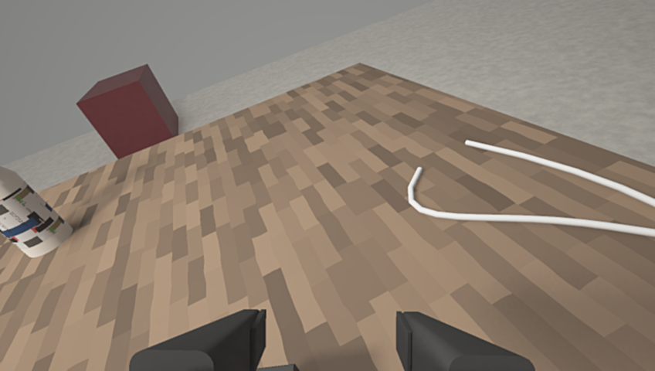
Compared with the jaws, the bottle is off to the left.
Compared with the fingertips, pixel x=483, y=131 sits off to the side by 6.6 in to the right.
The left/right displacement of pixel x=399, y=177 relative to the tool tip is 2.7 in to the right.
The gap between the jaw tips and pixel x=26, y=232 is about 17.2 in.
